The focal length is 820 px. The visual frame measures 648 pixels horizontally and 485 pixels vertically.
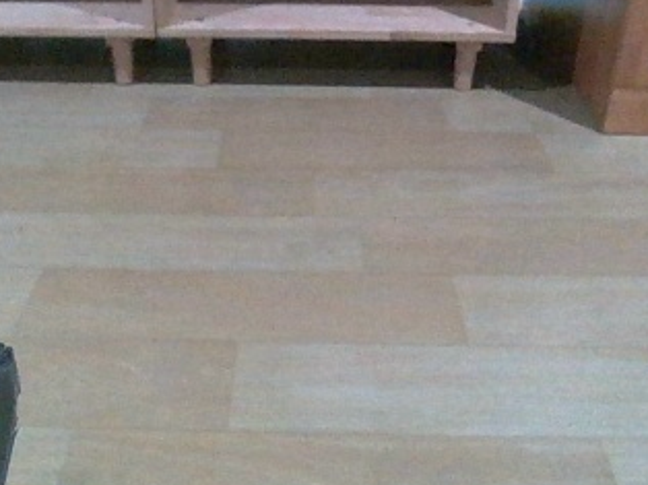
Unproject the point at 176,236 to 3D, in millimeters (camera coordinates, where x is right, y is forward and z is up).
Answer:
(-186, 1026, 8)

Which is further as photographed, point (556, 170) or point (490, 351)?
point (556, 170)

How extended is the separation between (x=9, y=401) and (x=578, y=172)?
114.9 centimetres

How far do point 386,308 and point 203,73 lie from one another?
65.7cm

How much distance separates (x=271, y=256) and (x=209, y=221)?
0.110 metres

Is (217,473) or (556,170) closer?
(217,473)

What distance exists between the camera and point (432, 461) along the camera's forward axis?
76.2 centimetres

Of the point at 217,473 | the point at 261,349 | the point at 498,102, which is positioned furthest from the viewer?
the point at 498,102

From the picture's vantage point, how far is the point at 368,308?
92.8 cm

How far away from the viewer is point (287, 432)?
0.779 m

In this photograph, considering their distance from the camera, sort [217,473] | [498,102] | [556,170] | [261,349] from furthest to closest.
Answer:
[498,102] > [556,170] > [261,349] > [217,473]

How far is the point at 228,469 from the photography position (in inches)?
29.42

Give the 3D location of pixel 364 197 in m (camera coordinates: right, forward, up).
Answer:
(0.053, 1.109, 0.062)

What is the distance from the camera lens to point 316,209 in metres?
1.082

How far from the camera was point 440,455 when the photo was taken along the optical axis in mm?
766

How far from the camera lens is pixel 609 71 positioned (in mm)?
1276

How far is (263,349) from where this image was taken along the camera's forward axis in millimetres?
870

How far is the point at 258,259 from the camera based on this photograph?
0.993 metres

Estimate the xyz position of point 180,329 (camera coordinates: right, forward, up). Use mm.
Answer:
(-156, 891, -93)

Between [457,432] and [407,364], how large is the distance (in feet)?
0.321

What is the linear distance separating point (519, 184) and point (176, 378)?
22.16 inches

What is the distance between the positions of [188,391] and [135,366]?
0.221 feet
